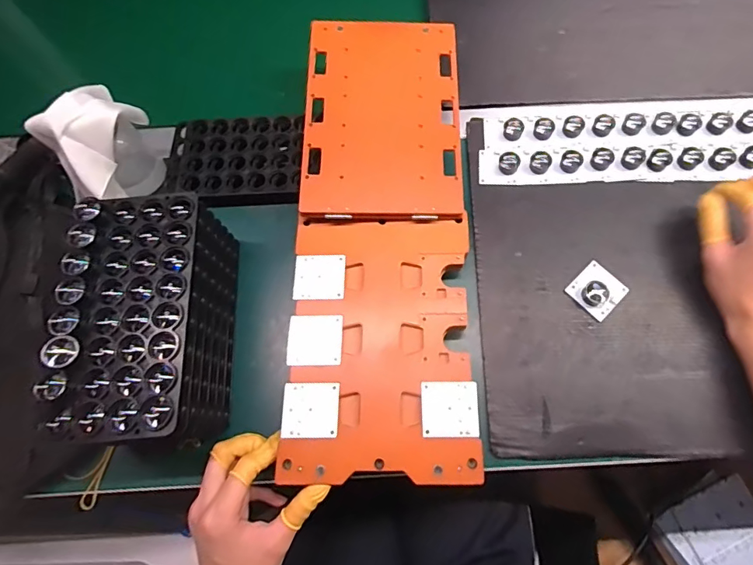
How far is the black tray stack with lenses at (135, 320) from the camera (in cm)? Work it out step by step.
Opposite edges: (158, 194), (160, 449)
True span: about 22.1 cm
Span in pixels = sqrt((160 - 158)^2 + (449 - 194)^2) = 255 px
Focal length: about 450 px
Depth = focal length * true span / span in pixels = 450 * 22.1 / 255 = 39.0 cm
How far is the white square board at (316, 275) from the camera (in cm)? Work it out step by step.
Opposite edges: (294, 278), (345, 278)
True span: about 4.9 cm
Span in pixels = 345 - 294 = 51 px
Depth = focal length * true span / span in pixels = 450 * 4.9 / 51 = 43.2 cm
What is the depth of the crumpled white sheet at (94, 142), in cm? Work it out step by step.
Opposite edges: (66, 91), (144, 196)
True span: about 12.9 cm
Span in pixels = sqrt((144 - 66)^2 + (196 - 91)^2) = 131 px
Depth = focal length * true span / span in pixels = 450 * 12.9 / 131 = 44.3 cm
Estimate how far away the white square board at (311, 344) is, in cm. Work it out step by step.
Opposite edges: (287, 340), (342, 340)
True span: about 4.9 cm
Span in pixels = 342 - 287 = 55 px
Depth = focal length * true span / span in pixels = 450 * 4.9 / 55 = 40.1 cm
